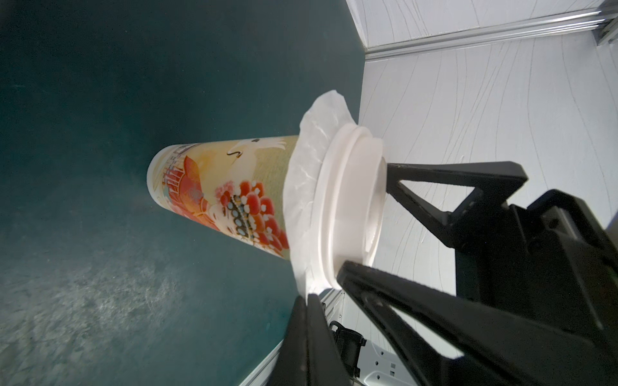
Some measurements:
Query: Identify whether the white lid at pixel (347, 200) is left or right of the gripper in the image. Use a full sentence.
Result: Relative to my fingers, the white lid at pixel (347, 200) is on my right.
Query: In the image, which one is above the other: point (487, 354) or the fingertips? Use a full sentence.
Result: In the image, the fingertips are above point (487, 354).
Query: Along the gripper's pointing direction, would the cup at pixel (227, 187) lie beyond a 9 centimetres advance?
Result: no
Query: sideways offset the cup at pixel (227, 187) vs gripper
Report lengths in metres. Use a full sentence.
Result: Measured left/right from the fingertips, the cup at pixel (227, 187) sits 0.045 metres left.
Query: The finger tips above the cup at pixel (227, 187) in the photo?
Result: No.
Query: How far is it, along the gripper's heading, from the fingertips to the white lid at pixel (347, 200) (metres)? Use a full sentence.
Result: The gripper's remaining advance to be level with the white lid at pixel (347, 200) is 0.018 metres.
